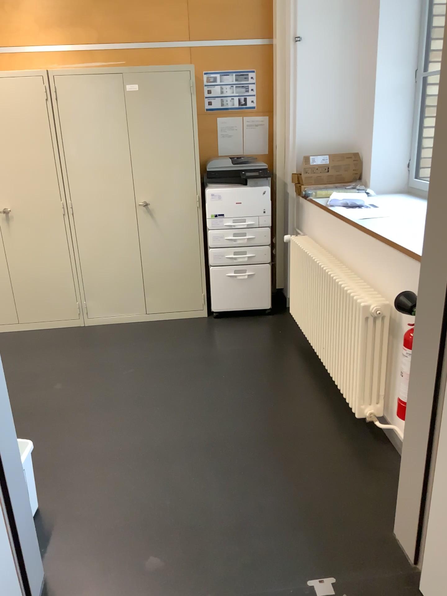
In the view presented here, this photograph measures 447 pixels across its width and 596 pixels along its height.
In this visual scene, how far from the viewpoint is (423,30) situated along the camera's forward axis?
3396mm

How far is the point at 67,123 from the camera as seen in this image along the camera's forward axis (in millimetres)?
3508

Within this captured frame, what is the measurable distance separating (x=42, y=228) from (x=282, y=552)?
9.40ft

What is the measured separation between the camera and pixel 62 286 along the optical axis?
389cm

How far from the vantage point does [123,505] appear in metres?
2.07

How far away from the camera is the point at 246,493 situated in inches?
83.0

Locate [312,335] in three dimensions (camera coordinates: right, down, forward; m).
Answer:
(0.58, 0.28, 3.19)

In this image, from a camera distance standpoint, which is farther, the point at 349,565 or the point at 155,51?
the point at 155,51

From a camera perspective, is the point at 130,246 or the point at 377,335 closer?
the point at 377,335

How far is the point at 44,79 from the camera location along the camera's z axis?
3.40 m

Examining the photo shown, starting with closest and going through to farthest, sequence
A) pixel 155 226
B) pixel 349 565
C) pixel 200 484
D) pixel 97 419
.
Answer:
pixel 349 565, pixel 200 484, pixel 97 419, pixel 155 226

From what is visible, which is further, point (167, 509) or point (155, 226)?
point (155, 226)

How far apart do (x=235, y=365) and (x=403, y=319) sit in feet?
4.73

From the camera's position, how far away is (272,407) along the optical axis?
9.01ft

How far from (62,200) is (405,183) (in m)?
2.53

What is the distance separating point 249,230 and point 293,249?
56 cm

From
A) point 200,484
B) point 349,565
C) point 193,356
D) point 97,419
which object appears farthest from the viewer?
point 193,356

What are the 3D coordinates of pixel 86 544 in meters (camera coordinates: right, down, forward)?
(-0.52, 0.96, 1.88)

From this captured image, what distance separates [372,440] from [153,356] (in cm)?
159

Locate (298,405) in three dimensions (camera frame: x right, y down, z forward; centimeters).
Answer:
(42, 63, 275)

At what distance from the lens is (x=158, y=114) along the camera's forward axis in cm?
356

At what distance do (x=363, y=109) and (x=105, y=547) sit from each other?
337 cm

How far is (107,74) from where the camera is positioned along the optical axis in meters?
3.42
